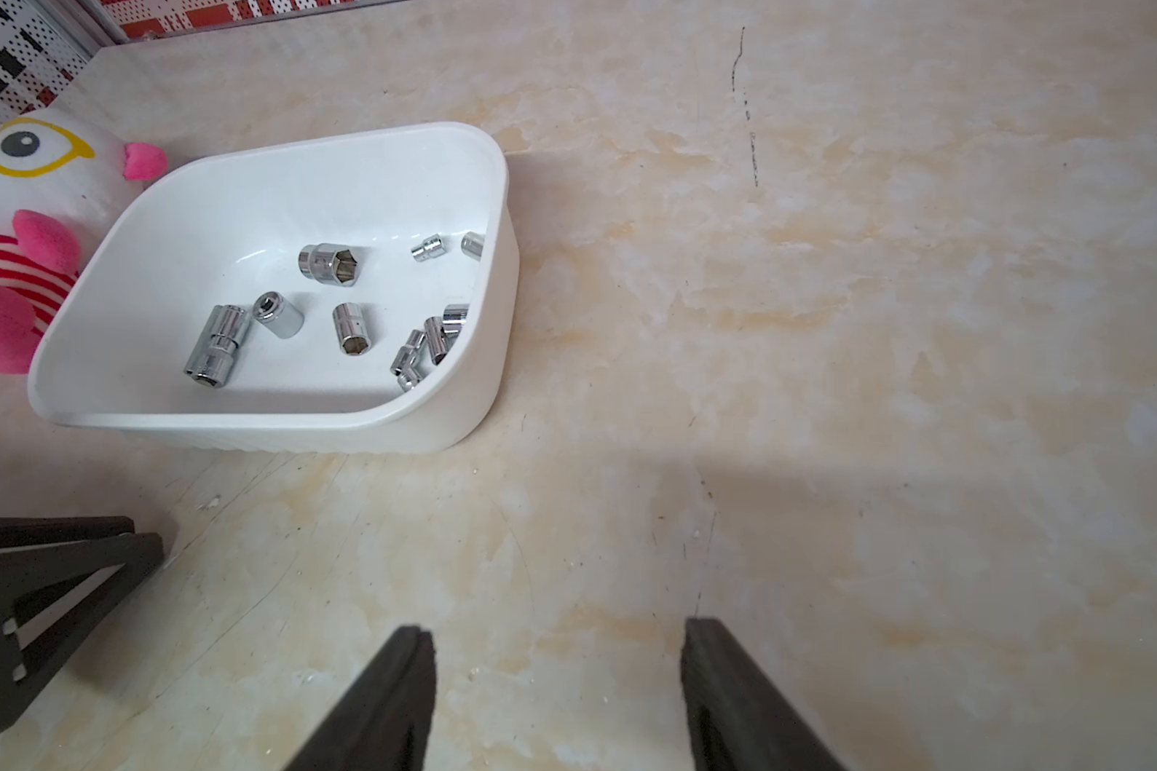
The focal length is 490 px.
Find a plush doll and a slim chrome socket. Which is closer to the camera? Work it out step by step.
Plush doll: at (34, 196), depth ≈ 32.8 cm
Slim chrome socket: at (350, 330), depth ≈ 28.5 cm
Depths: 28.5 < 32.8
Closer to the camera: slim chrome socket
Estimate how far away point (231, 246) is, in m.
0.344
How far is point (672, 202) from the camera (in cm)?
29.4
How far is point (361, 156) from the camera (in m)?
0.286
